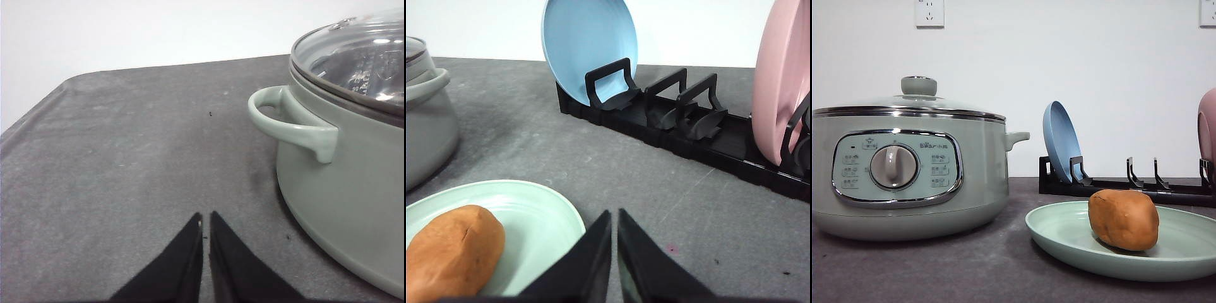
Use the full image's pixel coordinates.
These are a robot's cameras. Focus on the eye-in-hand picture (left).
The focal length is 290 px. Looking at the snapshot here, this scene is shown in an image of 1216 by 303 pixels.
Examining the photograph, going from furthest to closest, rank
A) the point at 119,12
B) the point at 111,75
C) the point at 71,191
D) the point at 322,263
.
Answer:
the point at 111,75 > the point at 119,12 > the point at 71,191 > the point at 322,263

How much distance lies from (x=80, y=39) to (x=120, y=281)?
2.049ft

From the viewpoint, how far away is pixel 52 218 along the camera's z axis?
305 mm

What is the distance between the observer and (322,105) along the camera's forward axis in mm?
172

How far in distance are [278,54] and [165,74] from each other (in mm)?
282

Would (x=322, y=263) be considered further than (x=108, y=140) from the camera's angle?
No

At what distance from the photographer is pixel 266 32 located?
68.0 cm

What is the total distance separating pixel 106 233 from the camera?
280 millimetres

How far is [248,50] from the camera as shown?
70.2 cm

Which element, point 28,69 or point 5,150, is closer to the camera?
point 5,150

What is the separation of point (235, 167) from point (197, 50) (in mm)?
442

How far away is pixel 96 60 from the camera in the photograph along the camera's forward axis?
70.8cm

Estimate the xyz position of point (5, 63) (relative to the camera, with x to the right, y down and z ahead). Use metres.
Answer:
(-0.502, -0.215, 0.703)

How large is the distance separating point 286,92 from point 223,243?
14.9cm

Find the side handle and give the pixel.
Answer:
(288, 123)

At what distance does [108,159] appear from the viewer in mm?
390

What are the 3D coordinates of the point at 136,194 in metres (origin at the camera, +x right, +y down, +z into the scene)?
(-0.083, 0.049, 0.324)

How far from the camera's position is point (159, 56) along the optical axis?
70.5 centimetres
